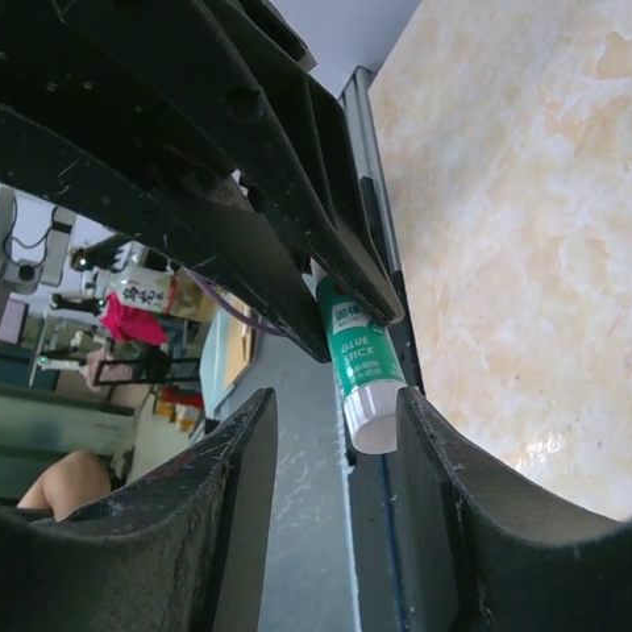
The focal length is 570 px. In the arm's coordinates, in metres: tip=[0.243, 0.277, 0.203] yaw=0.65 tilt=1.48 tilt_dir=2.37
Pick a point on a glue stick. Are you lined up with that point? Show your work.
Glue stick: pixel (362, 352)
Spot straight below the gripper: (364, 404)
Gap right in the picture ≈ -0.003 m
Gap up in the picture ≈ 0.017 m
Picture right, in the arm's axes = (cos(yaw), sin(yaw)) = (cos(0.65), sin(0.65)) = (0.796, 0.605)
Picture up, in the arm's axes = (-sin(yaw), cos(yaw)) = (-0.605, 0.796)
Move = gap right * picture right + gap up * picture up = -0.003 * (0.796, 0.605) + 0.017 * (-0.605, 0.796) = (-0.013, 0.012) m
Goal = tip + move = (0.243, 0.277) + (-0.013, 0.012) = (0.230, 0.289) m
Length of the move = sqrt((-0.013)^2 + 0.012^2) = 0.018 m
Lined up (within 0.02 m)? 0.018 < 0.02, so yes
